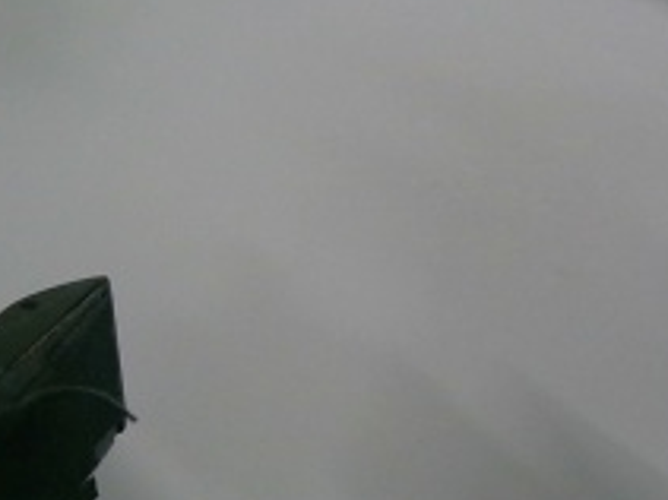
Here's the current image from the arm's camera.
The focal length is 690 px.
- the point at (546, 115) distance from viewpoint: 174 mm
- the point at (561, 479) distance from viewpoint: 128 mm
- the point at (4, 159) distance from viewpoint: 196 mm
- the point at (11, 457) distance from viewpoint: 69 mm
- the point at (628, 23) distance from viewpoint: 185 mm
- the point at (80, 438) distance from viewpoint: 82 mm
